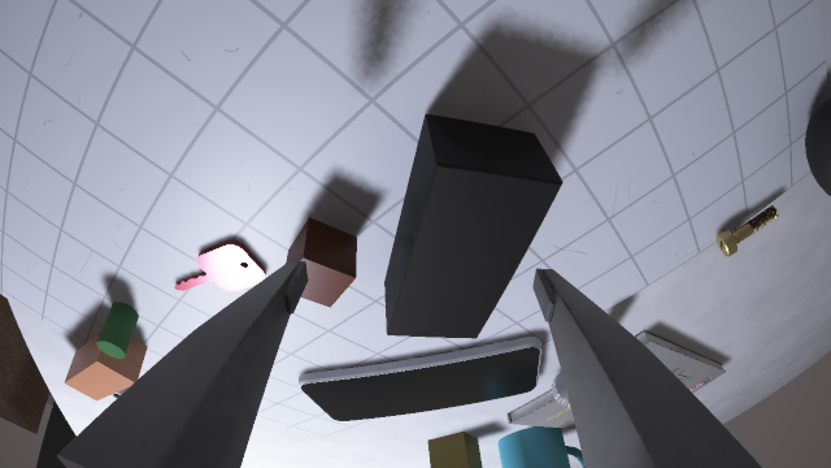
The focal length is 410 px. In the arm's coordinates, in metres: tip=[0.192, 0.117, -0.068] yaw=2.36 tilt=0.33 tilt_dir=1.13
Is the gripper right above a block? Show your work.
Block: at (464, 225)
Spot straight below the gripper: (416, 242)
Offset right in the image ≈ 0.015 m
Offset up in the image ≈ 0.006 m
Image right, in the arm's axes = (cos(yaw), sin(yaw)) = (cos(2.36), sin(2.36)) = (-0.710, 0.704)
Image up, in the arm's axes = (-sin(yaw), cos(yaw)) = (-0.704, -0.710)
Move = offset right · image right + offset up · image up = 0.015 · (-0.710, 0.704) + 0.006 · (-0.704, -0.710) = (-0.015, 0.006) m
Target = tip + move = (0.192, 0.117) + (-0.015, 0.006) = (0.177, 0.123) m
Length of the move = √((-0.015)² + 0.006²) = 0.016 m
Lined up (within 0.02 m)? 0.016 < 0.02, so yes
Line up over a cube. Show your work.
Cube: at (325, 260)
Spot straight below the gripper: (416, 242)
Offset right in the image ≈ -0.033 m
Offset up in the image ≈ -0.019 m
Image right, in the arm's axes = (cos(yaw), sin(yaw)) = (cos(2.36), sin(2.36)) = (-0.710, 0.704)
Image up, in the arm's axes = (-sin(yaw), cos(yaw)) = (-0.704, -0.710)
Move = offset right · image right + offset up · image up = -0.033 · (-0.710, 0.704) + (-0.019) · (-0.704, -0.710) = (0.037, -0.010) m
Target = tip + move = (0.192, 0.117) + (0.037, -0.010) = (0.229, 0.107) m
Length of the move = √(0.037² + (-0.010)²) = 0.038 m
Lined up before the move (within 0.02 m)? 0.038 ≥ 0.02, so no
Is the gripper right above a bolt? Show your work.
Bolt: at (743, 232)
Spot straight below the gripper: (416, 242)
Offset right in the image ≈ 0.185 m
Offset up in the image ≈ -0.028 m (as if seen from straight overhead; perspective puts the point's pixel above the landing spot)
Image right, in the arm's axes = (cos(yaw), sin(yaw)) = (cos(2.36), sin(2.36)) = (-0.710, 0.704)
Image up, in the arm's axes = (-sin(yaw), cos(yaw)) = (-0.704, -0.710)
Move = offset right · image right + offset up · image up = 0.185 · (-0.710, 0.704) + (-0.028) · (-0.704, -0.710) = (-0.112, 0.150) m
Target = tip + move = (0.192, 0.117) + (-0.112, 0.150) = (0.080, 0.267) m
Length of the move = √((-0.112)² + 0.150²) = 0.187 m
Lined up (within 0.02 m)? 0.187 ≥ 0.02, so no
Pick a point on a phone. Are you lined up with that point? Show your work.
Phone: at (426, 381)
Spot straight below the gripper: (416, 242)
Offset right in the image ≈ 0.010 m
Offset up in the image ≈ -0.151 m
Image right, in the arm's axes = (cos(yaw), sin(yaw)) = (cos(2.36), sin(2.36)) = (-0.710, 0.704)
Image up, in the arm's axes = (-sin(yaw), cos(yaw)) = (-0.704, -0.710)
Move = offset right · image right + offset up · image up = 0.010 · (-0.710, 0.704) + (-0.151) · (-0.704, -0.710) = (0.099, 0.114) m
Target = tip + move = (0.192, 0.117) + (0.099, 0.114) = (0.291, 0.231) m
Length of the move = √(0.099² + 0.114²) = 0.151 m
Lined up (within 0.02 m)? 0.151 ≥ 0.02, so no
